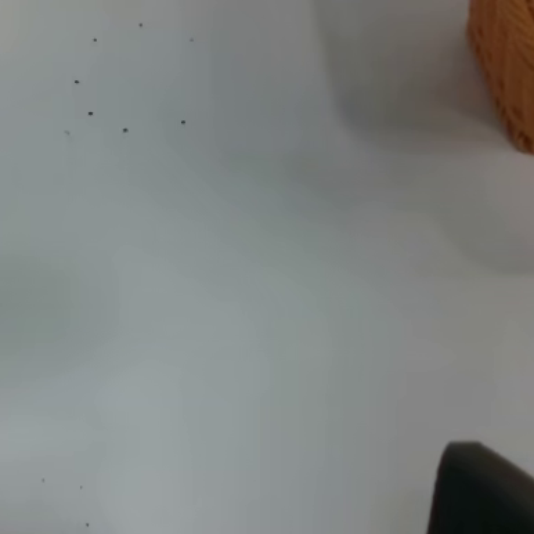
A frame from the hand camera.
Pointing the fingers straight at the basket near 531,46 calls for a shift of 179 millimeters right and 30 millimeters up.
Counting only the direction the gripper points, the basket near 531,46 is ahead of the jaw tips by 312 millimeters.
